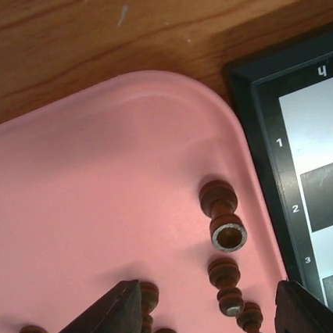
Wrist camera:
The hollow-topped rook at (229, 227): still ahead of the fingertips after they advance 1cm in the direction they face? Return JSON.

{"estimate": true}

